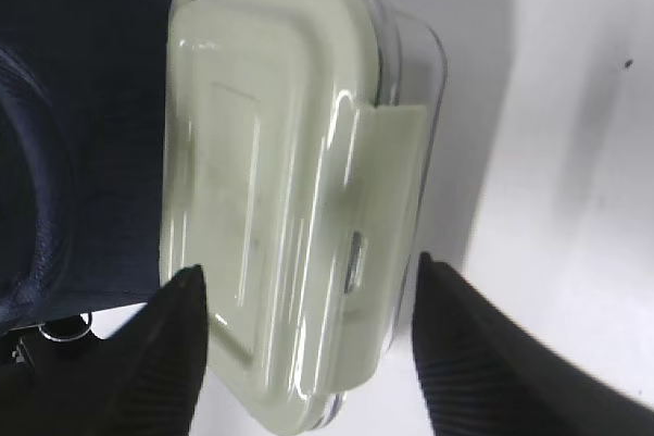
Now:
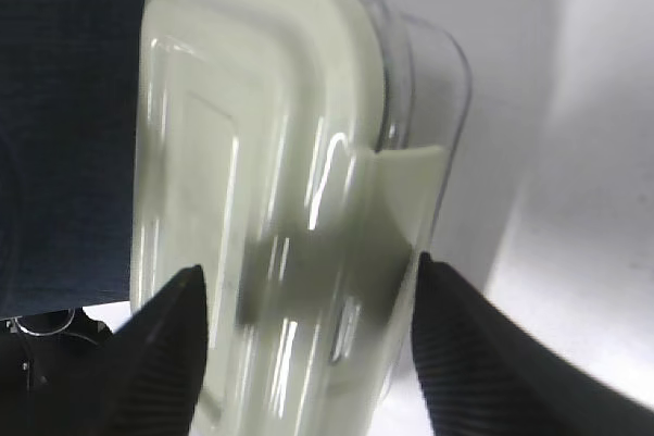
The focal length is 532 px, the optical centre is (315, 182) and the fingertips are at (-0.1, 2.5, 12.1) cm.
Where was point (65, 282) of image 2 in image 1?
[90, 283]
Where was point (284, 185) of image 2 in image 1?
[301, 147]
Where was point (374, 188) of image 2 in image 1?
[374, 137]
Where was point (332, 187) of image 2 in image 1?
[341, 140]
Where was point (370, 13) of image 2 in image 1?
[366, 1]
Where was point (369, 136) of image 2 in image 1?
[369, 95]
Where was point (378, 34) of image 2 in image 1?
[372, 17]
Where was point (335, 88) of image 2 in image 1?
[339, 60]
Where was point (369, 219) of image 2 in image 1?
[372, 163]
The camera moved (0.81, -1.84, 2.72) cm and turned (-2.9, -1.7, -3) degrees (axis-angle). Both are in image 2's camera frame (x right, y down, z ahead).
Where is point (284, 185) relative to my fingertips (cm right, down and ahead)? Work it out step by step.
Same point in image 1: (301, 147)
Lens distortion: small
Corrected for the turn = (301, 147) rotated by (2.9, 1.7, 3) degrees = (319, 120)
Shift in y = 120 - 185 = -65 px
Pixels from centre = 120 - 182 = -62 px
Depth = (focal length · move down - pixels from centre · move ahead) / shift = (532 · (-1.84) - (-62) · 2.72) / (-65) = (-978.88 - (-168.64)) / (-65) = -810.24 / (-65) = 12.5 cm
Right of the camera = (x - centre x) · depth / focal length = (284 - 315) · 12.5 / 532 = -0.7 cm
Down from the camera = (y - centre y) · depth / focal length = (185 - 182) · 12.5 / 532 = 0.1 cm
From the fingertips = (right, down, depth) - fingertips = (-0.7, 0.1, 12.5) - (-0.1, 2.5, 12.1) = (-0.6, -2.4, 0.4) cm
Is that point where the fingertips would close? no
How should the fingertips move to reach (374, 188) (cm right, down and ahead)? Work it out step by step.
Same point in image 1: (374, 137)
Lens distortion: small
Corrected for the turn = (374, 137) rotated by (2.9, 1.7, 3) degrees = (393, 113)
Shift in y = 113 - 188 = -75 px
Pixels from centre = 113 - 182 = -69 px
Depth = (focal length · move down - pixels from centre · move ahead) / shift = (532 · (-1.84) - (-69) · 2.72) / (-75) = (-978.88 - (-187.68)) / (-75) = -791.2 / (-75) = 10.5 cm
Right of the camera = (x - centre x) · depth / focal length = (374 - 315) · 10.5 / 532 = 1.2 cm
Down from the camera = (y - centre y) · depth / focal length = (188 - 182) · 10.5 / 532 = 0.1 cm
From the fingertips = (right, down, depth) - fingertips = (1.2, 0.1, 10.5) - (-0.1, 2.5, 12.1) = (1.3, -2.4, -1.6) cm
Is that point where the fingertips would close? no
